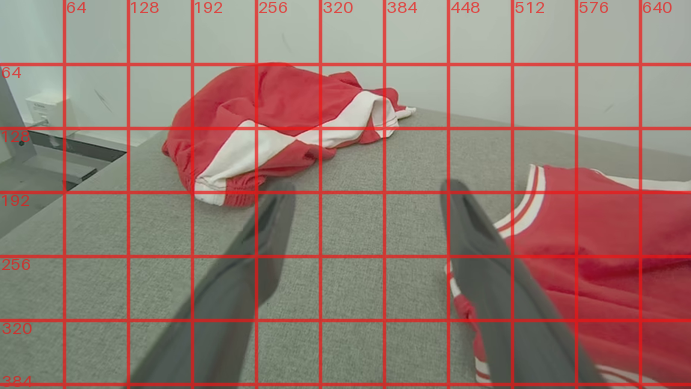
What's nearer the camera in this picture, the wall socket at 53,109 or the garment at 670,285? the garment
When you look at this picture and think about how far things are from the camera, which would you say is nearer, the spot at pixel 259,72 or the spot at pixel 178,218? the spot at pixel 178,218
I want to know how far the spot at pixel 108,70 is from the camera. around 79.7 centimeters
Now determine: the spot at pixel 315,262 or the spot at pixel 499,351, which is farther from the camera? the spot at pixel 315,262
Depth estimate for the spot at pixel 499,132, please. around 43.3 centimeters
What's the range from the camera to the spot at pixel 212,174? around 26.8 centimeters
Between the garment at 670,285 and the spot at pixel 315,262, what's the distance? around 22.9 centimeters
